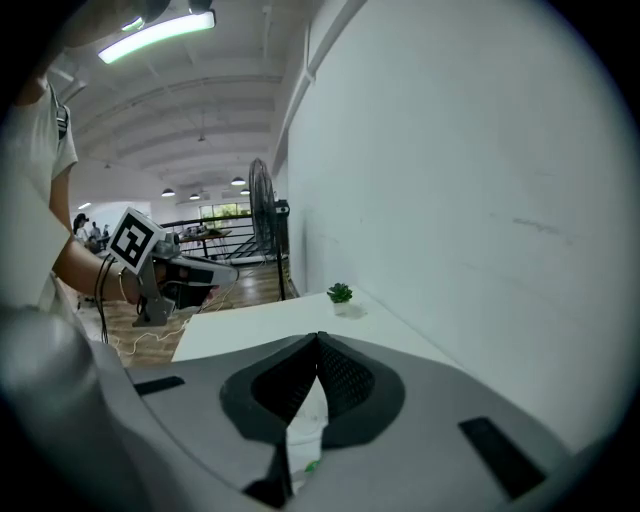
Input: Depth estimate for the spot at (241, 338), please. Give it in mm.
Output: 316 mm.
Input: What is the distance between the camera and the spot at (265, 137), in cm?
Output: 319.1 cm.
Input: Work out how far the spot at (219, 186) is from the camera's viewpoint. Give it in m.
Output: 3.504 m.
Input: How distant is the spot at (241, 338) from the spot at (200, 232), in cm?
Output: 236.4 cm.
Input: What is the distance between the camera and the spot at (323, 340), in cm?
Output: 9.4 cm.
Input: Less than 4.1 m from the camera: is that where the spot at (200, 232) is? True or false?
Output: True.
